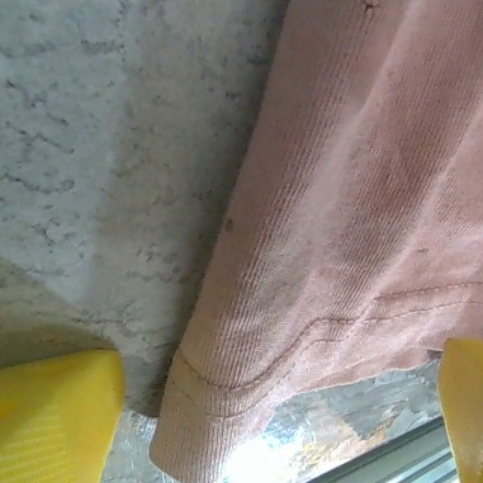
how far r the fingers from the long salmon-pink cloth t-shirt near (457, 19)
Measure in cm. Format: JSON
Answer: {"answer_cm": 6.9}
